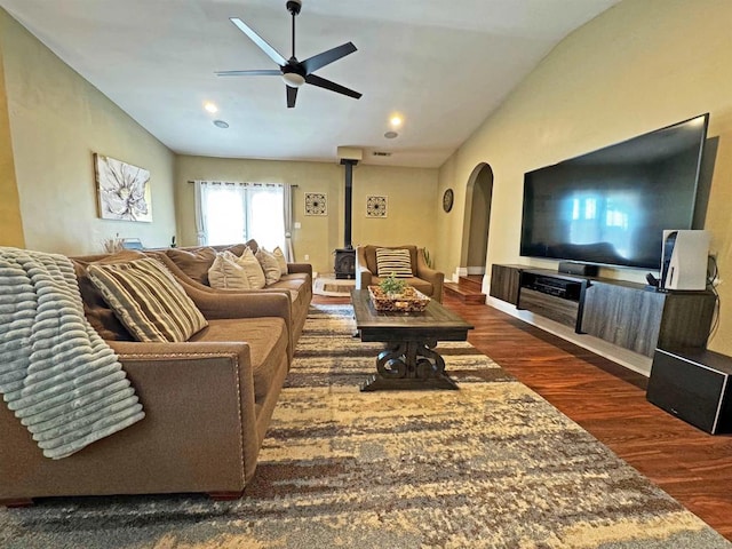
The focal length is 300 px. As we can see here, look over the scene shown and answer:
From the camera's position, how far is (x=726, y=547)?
0.99m

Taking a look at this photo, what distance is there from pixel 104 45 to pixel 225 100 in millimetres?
1307

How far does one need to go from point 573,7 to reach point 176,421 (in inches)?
168

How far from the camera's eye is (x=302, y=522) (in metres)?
1.05

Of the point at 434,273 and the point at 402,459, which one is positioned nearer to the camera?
the point at 402,459

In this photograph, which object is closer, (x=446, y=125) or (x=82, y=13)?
(x=82, y=13)

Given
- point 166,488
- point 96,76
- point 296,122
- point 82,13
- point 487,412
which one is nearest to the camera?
point 166,488

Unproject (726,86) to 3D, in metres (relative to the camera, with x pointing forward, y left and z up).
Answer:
(1.89, -2.27, 1.18)

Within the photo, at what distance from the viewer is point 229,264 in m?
2.36

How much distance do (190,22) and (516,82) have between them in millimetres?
3753

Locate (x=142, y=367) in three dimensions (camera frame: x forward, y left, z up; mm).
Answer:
(976, 728, -303)

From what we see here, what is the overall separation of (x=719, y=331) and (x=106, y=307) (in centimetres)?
340

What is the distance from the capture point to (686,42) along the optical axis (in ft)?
6.85

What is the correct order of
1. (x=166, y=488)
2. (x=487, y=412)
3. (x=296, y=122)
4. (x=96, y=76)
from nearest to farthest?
(x=166, y=488) → (x=487, y=412) → (x=96, y=76) → (x=296, y=122)

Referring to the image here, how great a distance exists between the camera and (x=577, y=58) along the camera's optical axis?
3021mm

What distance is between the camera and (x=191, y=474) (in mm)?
1057

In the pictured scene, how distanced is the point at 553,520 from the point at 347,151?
18.9 ft

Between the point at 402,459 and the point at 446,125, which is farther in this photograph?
the point at 446,125

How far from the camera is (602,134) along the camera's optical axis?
9.00 ft

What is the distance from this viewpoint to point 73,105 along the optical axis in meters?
3.32

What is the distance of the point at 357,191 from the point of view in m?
6.61

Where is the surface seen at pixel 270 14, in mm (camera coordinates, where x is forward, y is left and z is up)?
(2809, 895, 2438)

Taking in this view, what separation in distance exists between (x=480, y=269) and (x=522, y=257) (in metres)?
2.32
